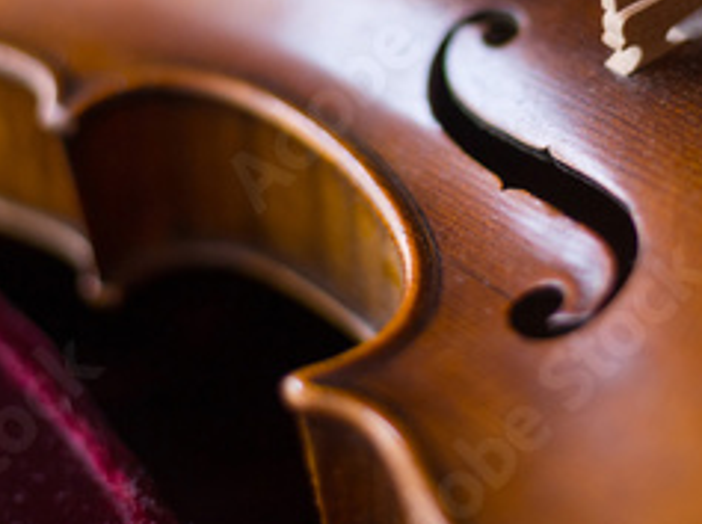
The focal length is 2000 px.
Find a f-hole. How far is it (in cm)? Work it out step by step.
Position in the image: (534, 182)
Edge pixels: (451, 28), (599, 312)
Size in pixels = sqrt((599 - 451)^2 + (312 - 28)^2) = 320 px
Real size: about 4.1 cm
Depth = focal length * real size / size in pixels = 2000 * 4.1 / 320 = 25.6 cm
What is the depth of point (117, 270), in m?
0.307
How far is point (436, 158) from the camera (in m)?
0.257
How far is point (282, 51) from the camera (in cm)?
27.9
